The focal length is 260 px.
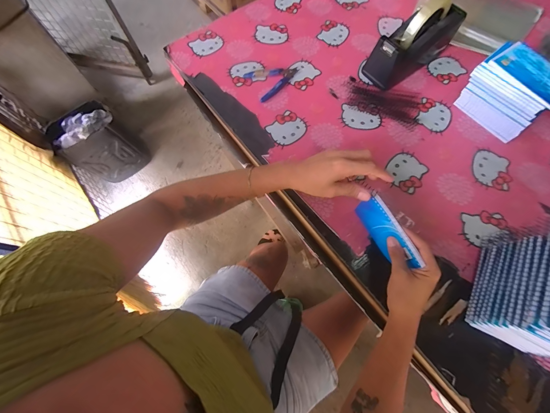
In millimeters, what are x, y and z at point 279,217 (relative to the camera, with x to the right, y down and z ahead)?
(19, 51, 1165)

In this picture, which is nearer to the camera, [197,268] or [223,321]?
[223,321]

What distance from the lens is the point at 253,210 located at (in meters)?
1.456

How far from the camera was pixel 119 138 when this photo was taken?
1287 millimetres

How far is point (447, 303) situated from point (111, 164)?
153.4cm

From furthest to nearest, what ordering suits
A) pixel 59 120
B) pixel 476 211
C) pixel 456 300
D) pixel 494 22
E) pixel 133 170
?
1. pixel 133 170
2. pixel 59 120
3. pixel 494 22
4. pixel 476 211
5. pixel 456 300

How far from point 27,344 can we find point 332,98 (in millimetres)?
602

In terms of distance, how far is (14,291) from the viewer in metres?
0.182

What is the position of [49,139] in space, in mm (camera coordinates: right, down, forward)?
(-1079, -320, 1250)

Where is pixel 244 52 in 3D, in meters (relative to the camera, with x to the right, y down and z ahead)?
(-0.074, -0.375, 0.636)

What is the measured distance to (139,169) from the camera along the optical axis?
4.961ft

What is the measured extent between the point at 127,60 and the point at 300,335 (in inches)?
77.05

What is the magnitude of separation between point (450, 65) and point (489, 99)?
0.157 m

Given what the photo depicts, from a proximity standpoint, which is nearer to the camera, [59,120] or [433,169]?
[433,169]

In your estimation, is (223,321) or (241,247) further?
(241,247)

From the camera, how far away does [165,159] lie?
5.106 ft

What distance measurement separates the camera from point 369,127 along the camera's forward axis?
21.77 inches

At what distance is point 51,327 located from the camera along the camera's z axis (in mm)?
185

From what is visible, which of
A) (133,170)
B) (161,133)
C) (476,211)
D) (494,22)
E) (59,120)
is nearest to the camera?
(476,211)

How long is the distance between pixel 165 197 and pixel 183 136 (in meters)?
1.366

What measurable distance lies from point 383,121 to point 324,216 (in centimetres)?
25.4

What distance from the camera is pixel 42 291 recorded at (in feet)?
0.629

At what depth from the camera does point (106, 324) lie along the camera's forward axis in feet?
0.720
